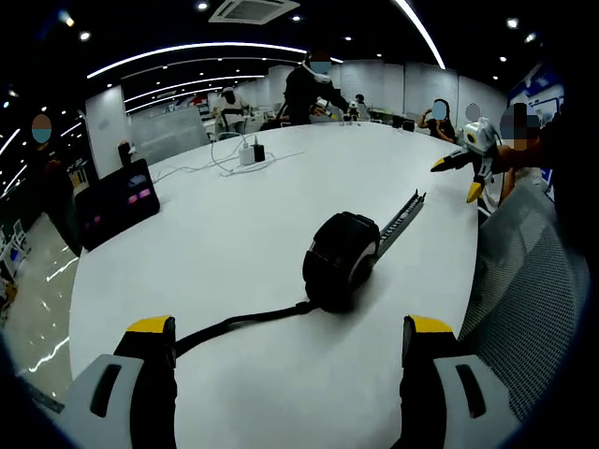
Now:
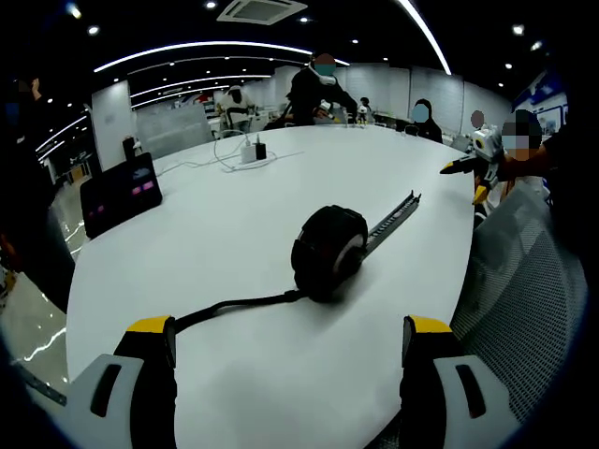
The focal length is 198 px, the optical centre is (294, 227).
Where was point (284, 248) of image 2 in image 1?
[292, 258]
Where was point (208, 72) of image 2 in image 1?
[201, 74]
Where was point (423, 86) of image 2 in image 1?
[417, 81]
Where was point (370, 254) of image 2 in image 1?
[380, 259]
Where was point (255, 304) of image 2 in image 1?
[266, 317]
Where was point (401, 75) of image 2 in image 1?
[395, 71]
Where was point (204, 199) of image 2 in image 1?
[204, 206]
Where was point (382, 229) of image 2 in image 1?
[390, 232]
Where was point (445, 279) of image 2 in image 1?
[454, 280]
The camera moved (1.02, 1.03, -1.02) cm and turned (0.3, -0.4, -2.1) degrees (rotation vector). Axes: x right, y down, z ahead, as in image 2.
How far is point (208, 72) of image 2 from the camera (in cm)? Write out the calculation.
Same point in image 1: (201, 74)
Lens distortion: too large to triangulate
Depth by eye ≈ 421.6 cm
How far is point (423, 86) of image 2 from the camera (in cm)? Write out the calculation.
Same point in image 1: (417, 81)
Lens distortion: too large to triangulate
Depth by eye ≈ 307.0 cm
